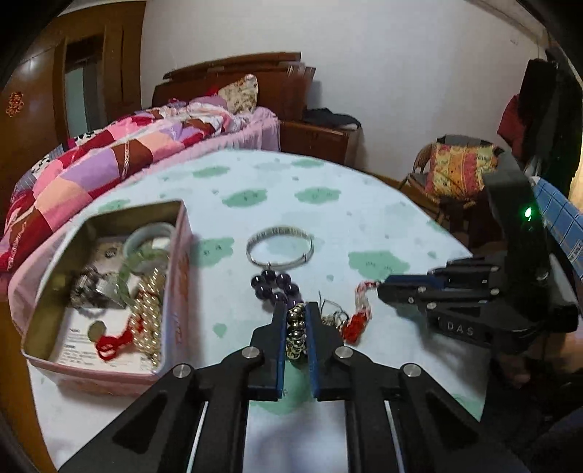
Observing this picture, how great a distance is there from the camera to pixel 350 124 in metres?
1.429

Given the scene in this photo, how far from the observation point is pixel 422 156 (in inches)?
40.23

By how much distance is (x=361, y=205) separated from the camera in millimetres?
317

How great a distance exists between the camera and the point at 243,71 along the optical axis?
1.455m

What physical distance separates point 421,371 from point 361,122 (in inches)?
76.17

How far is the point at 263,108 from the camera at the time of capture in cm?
149.6

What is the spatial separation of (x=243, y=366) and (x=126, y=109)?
374.9 cm

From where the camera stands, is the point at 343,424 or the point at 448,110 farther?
the point at 448,110

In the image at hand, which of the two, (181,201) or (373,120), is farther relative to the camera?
(373,120)

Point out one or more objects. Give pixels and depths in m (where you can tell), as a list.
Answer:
- silver bangle [280, 245]
- patchwork quilt [109, 153]
- gold-and-dark beaded necklace [296, 333]
- open pink tin [175, 277]: 0.155 m
- yellow cushion [459, 171]: 0.817 m
- dark purple bead bracelet [275, 286]

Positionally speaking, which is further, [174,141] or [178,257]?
[174,141]

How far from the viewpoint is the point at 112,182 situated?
0.632 meters

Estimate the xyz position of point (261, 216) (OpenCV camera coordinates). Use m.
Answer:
(-0.041, -0.044, 0.285)

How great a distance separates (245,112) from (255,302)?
1.654 meters

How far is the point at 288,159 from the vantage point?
42.6 centimetres

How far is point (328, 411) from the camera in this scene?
0.396 feet

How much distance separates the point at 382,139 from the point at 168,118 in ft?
5.288

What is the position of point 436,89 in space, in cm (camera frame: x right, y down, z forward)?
(109.7, -124.1, 111.9)
